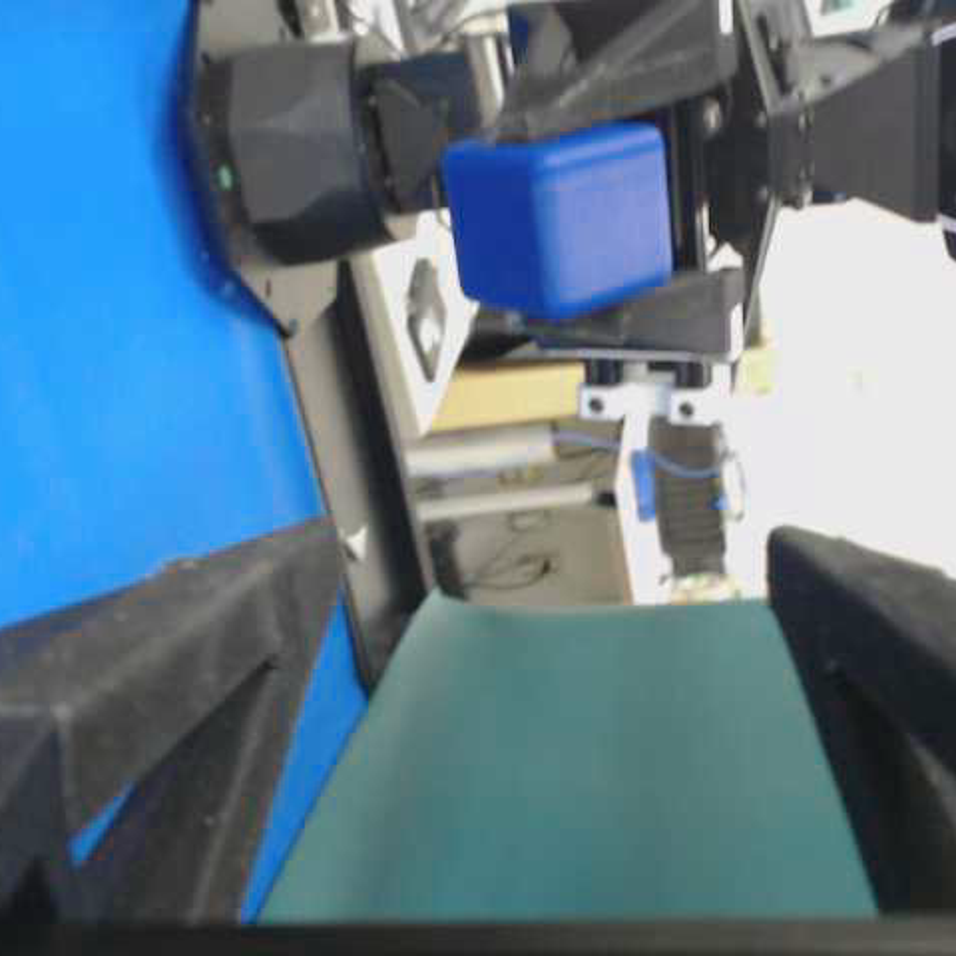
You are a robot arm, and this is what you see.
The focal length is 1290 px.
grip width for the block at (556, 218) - 2.1 in.
